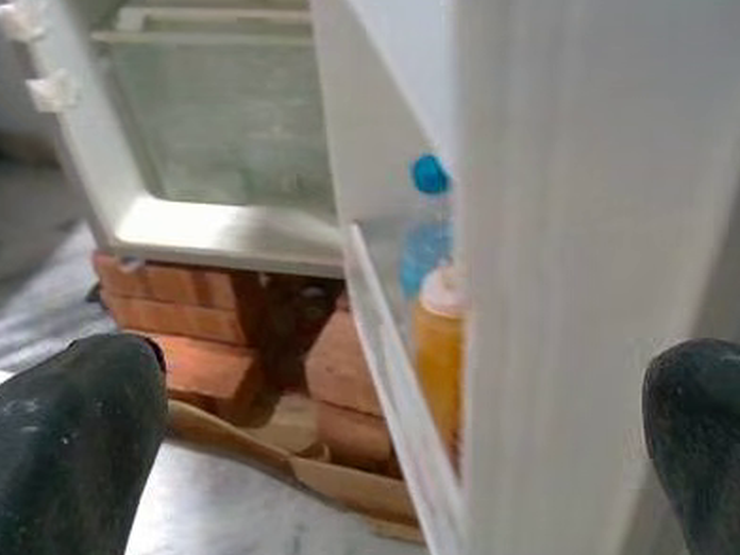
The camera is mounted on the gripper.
**Need the farther of the spot at pixel (63, 501) and the blue-capped bottle located at (423, 223) from the camera. Answer in a sentence.**
The blue-capped bottle located at (423, 223) is farther.

**what is distance of the spot at pixel (548, 312) to the camera
Tell me briefly.**
Looks like 0.302 meters.

**Who is nearer to the camera, the spot at pixel (527, 399) or the spot at pixel (12, 338)? Tell me briefly.**
Looks like the spot at pixel (527, 399).

**What's the depth of the spot at pixel (501, 301) in this frame? Answer in a sentence.**
Its depth is about 0.299 meters.

